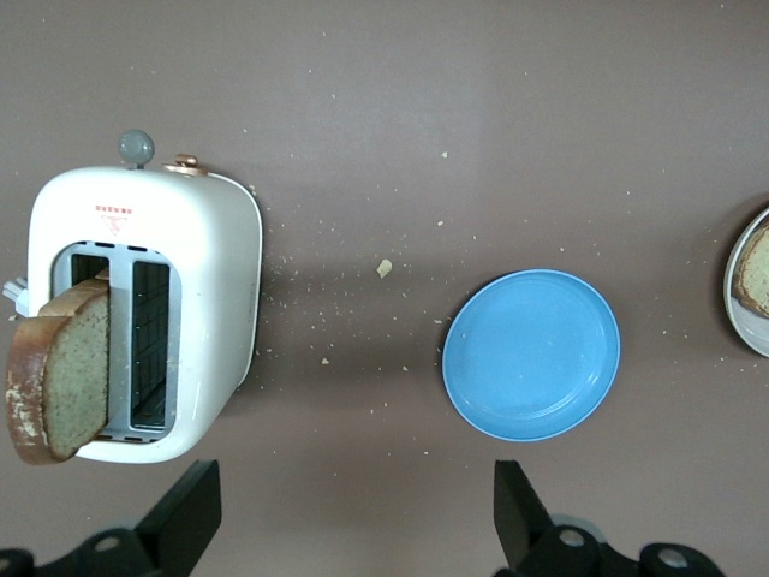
> For a robot that picked up the blue plate at (531, 352), which way would it carry it to reach the white toaster, left or right in the frame?
Left.
> Does moving the white toaster to where the blue plate at (531, 352) is mean moving it farther from the camera or closer to the camera?
Farther.
> Is the blue plate at (531, 352) narrow enough to fit in the gripper, which opens to 10 centimeters? (Y/N)
N.
